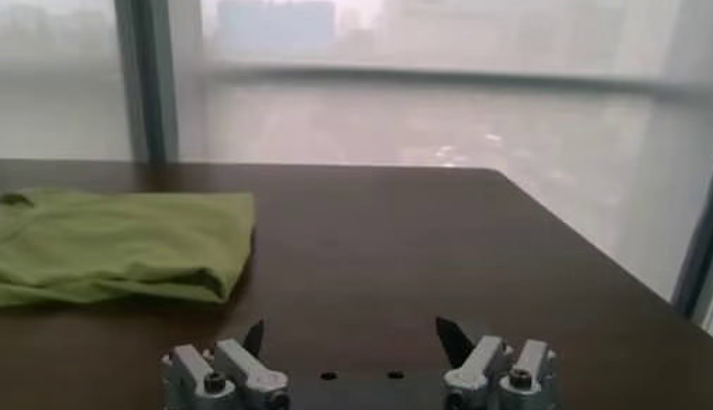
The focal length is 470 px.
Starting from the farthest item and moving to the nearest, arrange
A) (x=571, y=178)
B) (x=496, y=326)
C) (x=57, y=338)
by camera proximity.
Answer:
(x=571, y=178) → (x=496, y=326) → (x=57, y=338)

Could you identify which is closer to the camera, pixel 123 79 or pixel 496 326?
pixel 496 326

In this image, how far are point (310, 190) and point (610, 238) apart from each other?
810mm

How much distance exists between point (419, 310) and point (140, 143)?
2.546ft

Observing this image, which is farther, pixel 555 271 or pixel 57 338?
pixel 555 271

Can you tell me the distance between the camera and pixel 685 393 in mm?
310

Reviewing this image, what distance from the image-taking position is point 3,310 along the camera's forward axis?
0.346m

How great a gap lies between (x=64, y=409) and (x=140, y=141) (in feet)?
2.538

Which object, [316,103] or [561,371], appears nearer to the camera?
[561,371]

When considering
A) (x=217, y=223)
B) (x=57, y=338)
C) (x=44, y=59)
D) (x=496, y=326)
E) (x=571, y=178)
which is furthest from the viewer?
(x=571, y=178)

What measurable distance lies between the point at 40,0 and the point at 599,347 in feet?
3.456

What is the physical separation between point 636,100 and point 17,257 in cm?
111.9

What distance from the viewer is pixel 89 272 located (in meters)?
0.376

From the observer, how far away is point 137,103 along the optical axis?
3.006ft

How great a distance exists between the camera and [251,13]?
0.903 metres

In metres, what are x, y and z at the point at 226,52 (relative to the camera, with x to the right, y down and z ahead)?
(-0.261, -0.303, 0.921)

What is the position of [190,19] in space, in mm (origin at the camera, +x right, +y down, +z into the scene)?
(-323, -362, 896)

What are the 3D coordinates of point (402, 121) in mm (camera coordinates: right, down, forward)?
(95, -174, 991)

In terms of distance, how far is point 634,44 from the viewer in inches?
38.53

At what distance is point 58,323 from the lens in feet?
1.104

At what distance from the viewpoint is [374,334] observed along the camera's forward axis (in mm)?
351

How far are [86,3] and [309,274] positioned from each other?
782 mm

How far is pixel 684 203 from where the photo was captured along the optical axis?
1.091 m
